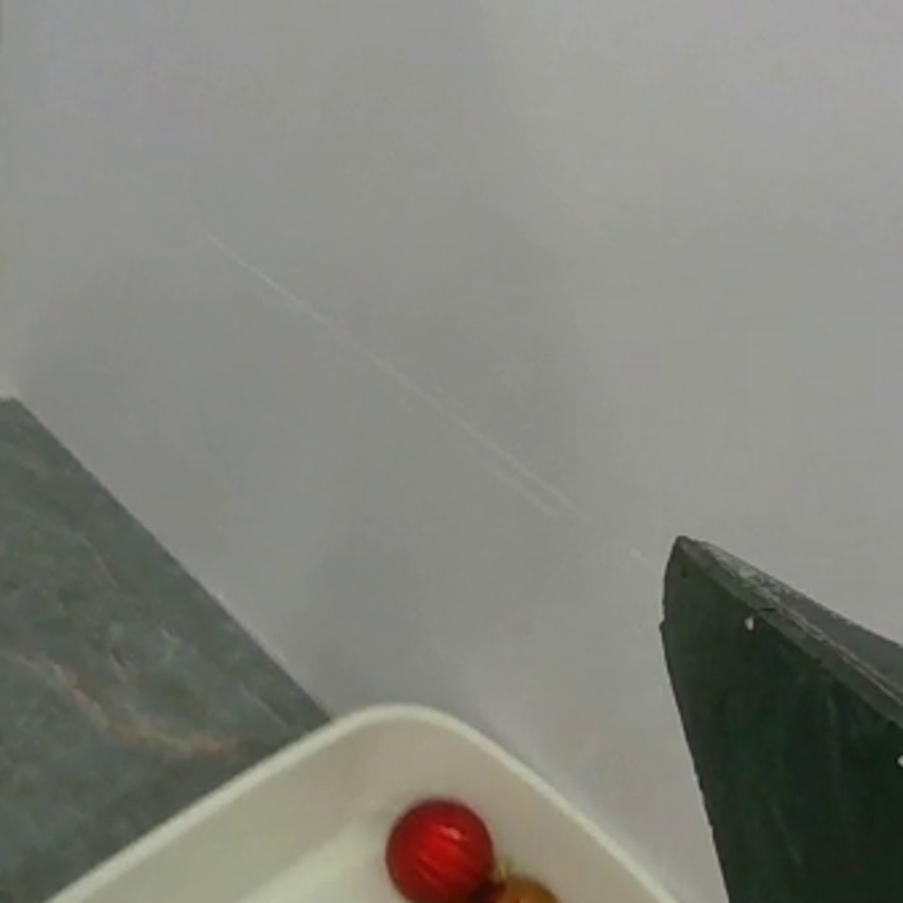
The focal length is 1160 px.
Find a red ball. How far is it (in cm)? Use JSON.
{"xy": [438, 837], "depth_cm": 59.7}
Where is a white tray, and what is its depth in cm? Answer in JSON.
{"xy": [250, 885], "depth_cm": 59.8}
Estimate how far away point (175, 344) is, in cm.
71.7
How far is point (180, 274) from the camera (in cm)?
69.3
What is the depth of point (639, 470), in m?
0.507
